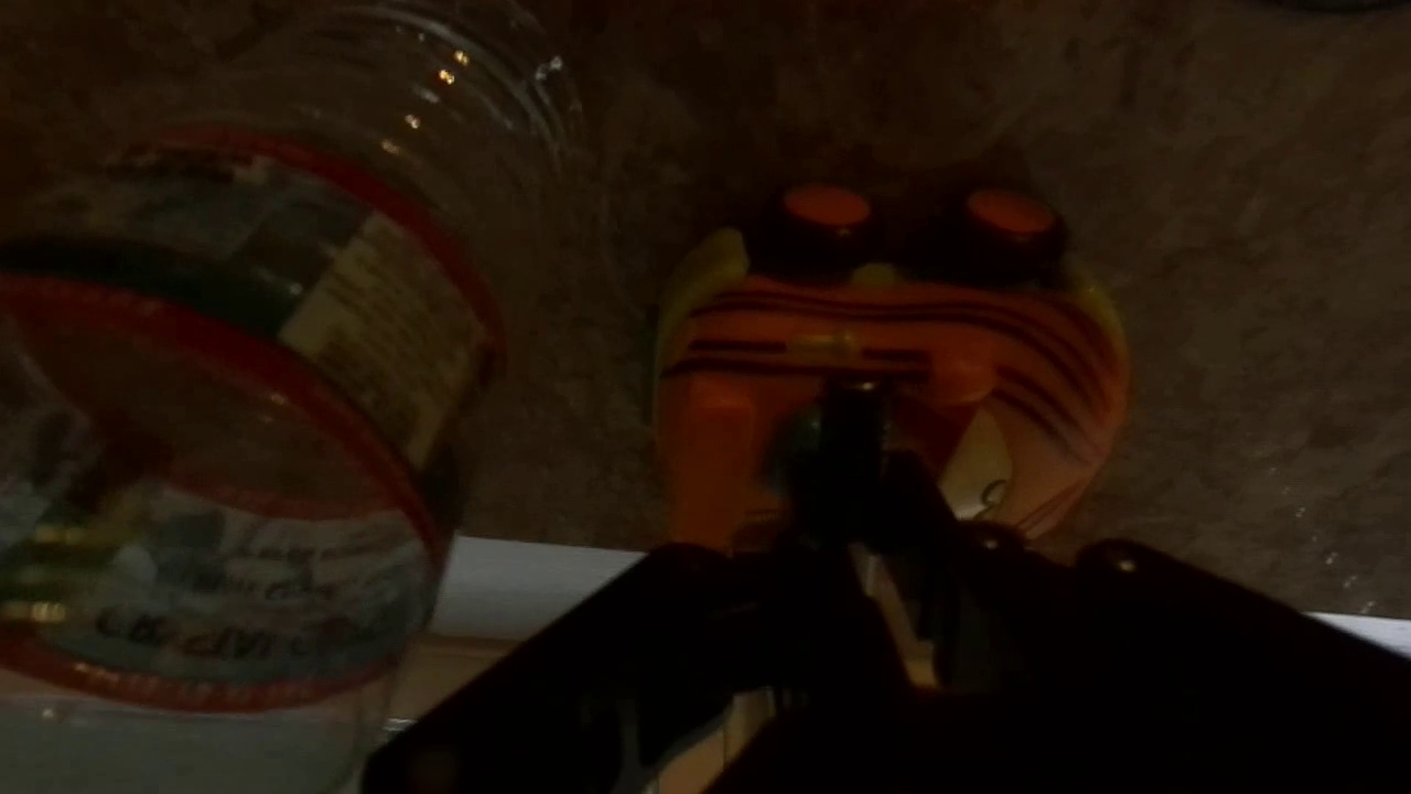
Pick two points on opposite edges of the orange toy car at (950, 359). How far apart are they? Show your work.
Real span ≈ 10.8 cm
Opposite edges: (655, 370), (1125, 353)
Span in the image = √((1125 - 655)² + (370 - 353)²) = 470 px
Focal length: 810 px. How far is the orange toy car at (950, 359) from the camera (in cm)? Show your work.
Depth = focal length · real span / span in the image = 810 · 10.8 / 470 = 18.6 cm
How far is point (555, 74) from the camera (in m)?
0.177
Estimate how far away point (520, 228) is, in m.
0.125
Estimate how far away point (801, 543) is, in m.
0.129
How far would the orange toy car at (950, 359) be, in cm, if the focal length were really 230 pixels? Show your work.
Depth = focal length · real span / span in the image = 230 · 10.8 / 470 = 5.3 cm
